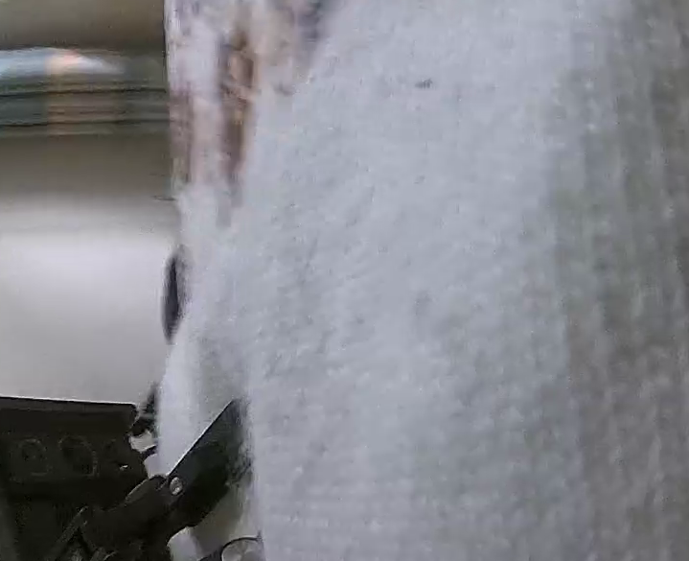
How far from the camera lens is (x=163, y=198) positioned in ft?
6.106

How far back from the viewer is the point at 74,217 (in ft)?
5.592

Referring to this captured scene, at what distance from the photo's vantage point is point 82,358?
160.7 cm

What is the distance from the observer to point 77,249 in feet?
5.521

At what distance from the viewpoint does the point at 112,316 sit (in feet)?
5.487

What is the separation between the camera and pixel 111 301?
168.3cm

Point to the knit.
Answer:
(548, 309)
